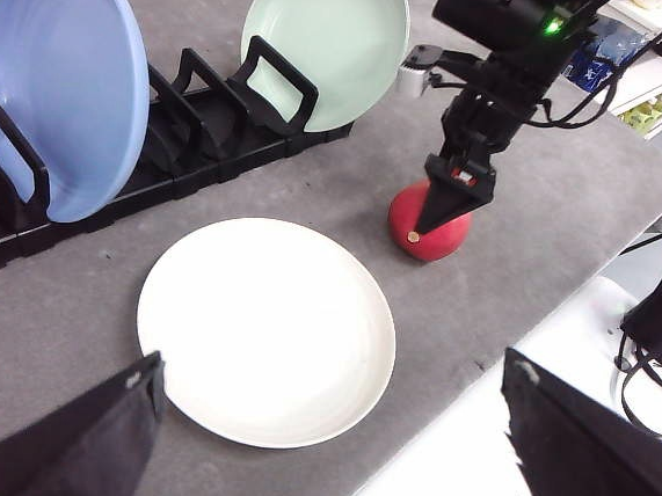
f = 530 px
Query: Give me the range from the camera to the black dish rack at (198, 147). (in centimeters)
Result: about 48.0 cm
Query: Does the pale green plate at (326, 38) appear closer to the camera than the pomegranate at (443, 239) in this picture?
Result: no
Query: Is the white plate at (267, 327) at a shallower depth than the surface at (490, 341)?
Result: yes
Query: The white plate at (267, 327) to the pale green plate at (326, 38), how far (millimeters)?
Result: about 347 mm
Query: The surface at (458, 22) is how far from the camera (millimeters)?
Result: about 382 mm
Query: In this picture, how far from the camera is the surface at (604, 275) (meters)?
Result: about 0.634 m
